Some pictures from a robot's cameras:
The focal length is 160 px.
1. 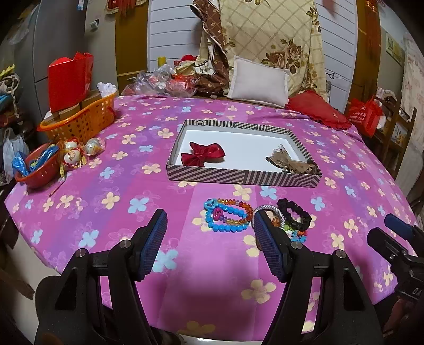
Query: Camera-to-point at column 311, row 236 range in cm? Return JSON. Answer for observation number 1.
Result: {"estimate_cm": 22.4}
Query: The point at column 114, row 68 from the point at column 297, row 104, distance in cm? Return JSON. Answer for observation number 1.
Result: {"estimate_cm": 153.2}
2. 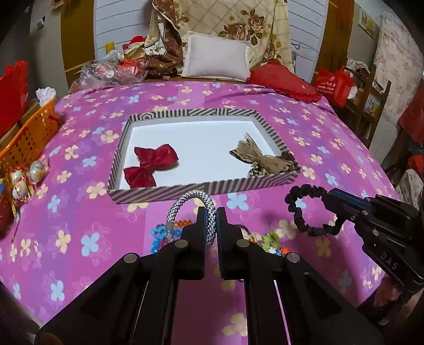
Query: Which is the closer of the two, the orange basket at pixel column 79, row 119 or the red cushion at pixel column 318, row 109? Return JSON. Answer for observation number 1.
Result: {"estimate": "orange basket"}
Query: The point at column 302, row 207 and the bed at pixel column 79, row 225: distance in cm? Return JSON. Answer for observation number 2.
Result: {"estimate_cm": 38.3}
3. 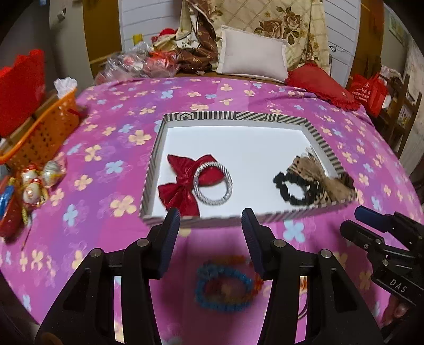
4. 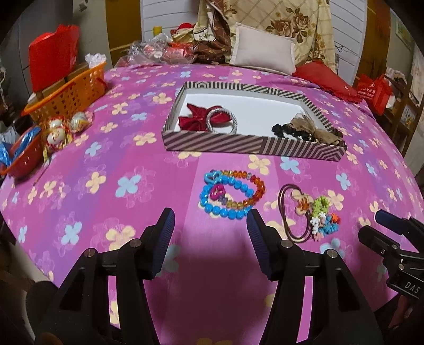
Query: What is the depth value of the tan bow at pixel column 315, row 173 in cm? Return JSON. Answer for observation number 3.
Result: {"estimate_cm": 23.1}
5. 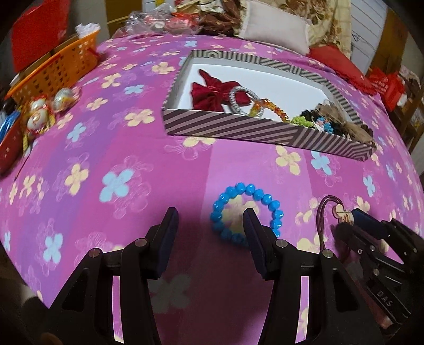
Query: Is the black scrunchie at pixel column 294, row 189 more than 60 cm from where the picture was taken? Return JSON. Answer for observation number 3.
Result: {"estimate": false}
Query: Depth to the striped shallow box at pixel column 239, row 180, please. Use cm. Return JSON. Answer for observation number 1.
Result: {"estimate_cm": 30.8}
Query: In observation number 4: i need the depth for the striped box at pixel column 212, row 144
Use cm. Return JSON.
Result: {"estimate_cm": 23.4}
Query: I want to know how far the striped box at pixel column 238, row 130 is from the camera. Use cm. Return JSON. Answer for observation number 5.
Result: {"estimate_cm": 16.7}
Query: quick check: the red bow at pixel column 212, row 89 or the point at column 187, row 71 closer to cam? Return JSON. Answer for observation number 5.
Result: {"estimate": "red bow at pixel column 212, row 89"}
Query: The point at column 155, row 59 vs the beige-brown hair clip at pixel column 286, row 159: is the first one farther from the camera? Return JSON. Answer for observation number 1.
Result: {"estimate": true}
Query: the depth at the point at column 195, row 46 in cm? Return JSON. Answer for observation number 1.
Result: {"estimate_cm": 95.7}
